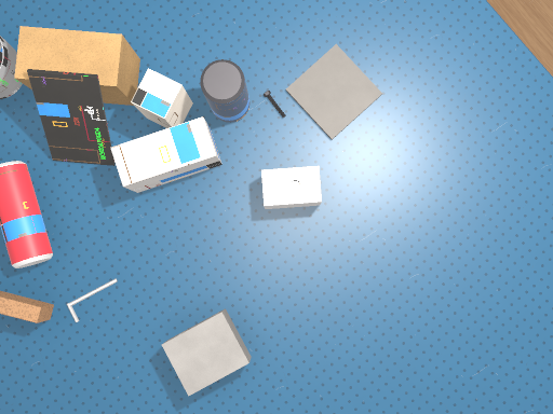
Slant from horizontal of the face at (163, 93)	0°
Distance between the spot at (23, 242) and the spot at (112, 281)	12.6 centimeters
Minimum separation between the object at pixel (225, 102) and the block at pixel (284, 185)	8.1 centimeters
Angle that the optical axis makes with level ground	86°
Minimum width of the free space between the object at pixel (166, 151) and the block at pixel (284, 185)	5.7 centimeters
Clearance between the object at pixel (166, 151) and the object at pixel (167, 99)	0.8 centimeters
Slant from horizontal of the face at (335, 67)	0°
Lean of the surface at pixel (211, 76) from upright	89°
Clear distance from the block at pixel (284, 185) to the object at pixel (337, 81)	4.7 centimeters
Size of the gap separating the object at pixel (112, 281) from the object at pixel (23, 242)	6.3 centimeters
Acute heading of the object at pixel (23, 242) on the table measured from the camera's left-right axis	72°
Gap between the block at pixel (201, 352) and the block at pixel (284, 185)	14.3 centimeters
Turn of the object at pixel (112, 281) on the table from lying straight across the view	28°
